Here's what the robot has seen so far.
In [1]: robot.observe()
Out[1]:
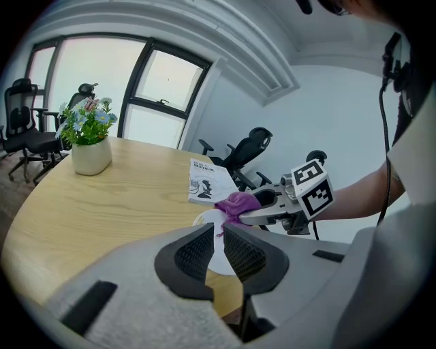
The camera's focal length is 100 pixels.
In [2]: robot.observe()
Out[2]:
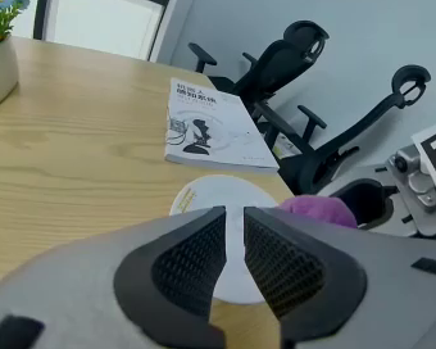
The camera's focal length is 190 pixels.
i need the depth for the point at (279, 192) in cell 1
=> Around 0.214m
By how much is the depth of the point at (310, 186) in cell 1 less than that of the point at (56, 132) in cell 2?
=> 0.086m
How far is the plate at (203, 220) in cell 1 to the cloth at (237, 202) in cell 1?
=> Around 0.086m
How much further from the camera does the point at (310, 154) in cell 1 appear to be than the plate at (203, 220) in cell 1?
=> Around 0.390m
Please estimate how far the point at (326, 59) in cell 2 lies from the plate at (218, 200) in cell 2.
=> Around 1.477m
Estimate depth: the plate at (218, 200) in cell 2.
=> Around 0.247m
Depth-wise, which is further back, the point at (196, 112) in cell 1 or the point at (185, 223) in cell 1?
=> The point at (196, 112) in cell 1
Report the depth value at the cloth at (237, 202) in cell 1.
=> Around 0.210m
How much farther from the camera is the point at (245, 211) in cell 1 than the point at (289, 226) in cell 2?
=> 0.121m
